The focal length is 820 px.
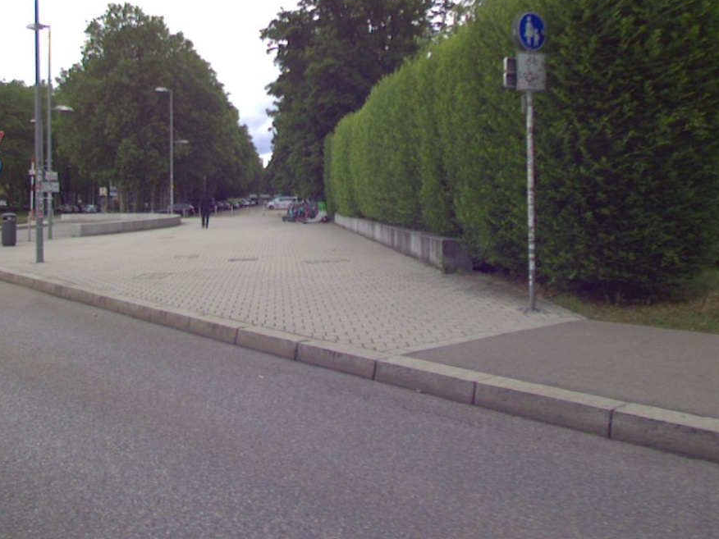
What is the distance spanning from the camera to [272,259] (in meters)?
15.5

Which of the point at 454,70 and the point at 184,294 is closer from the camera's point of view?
the point at 184,294

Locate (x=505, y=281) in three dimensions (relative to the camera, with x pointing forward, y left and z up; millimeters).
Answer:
(11225, -1889, -133)

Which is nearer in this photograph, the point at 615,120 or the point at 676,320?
the point at 676,320

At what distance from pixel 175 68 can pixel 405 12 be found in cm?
4324

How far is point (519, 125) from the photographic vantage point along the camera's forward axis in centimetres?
1034

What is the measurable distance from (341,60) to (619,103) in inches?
1254

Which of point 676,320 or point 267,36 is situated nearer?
point 676,320

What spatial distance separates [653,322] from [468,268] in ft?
17.2

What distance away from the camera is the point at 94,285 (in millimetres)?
11491

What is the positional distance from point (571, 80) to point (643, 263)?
6.89 feet

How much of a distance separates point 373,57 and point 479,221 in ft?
101

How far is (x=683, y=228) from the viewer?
931 centimetres

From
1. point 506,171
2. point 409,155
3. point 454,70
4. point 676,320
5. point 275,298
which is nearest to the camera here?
point 676,320

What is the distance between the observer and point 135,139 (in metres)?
75.5

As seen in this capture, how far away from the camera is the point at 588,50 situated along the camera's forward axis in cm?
894

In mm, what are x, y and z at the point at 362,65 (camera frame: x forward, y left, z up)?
(41270, -141, 10101)

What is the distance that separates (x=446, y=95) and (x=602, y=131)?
4657mm

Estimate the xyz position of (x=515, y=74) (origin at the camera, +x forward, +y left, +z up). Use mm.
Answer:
(10396, -1940, 2384)

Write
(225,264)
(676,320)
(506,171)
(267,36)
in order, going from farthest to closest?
1. (267,36)
2. (225,264)
3. (506,171)
4. (676,320)

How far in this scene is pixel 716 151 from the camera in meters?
9.23

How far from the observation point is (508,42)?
422 inches

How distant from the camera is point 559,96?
369 inches
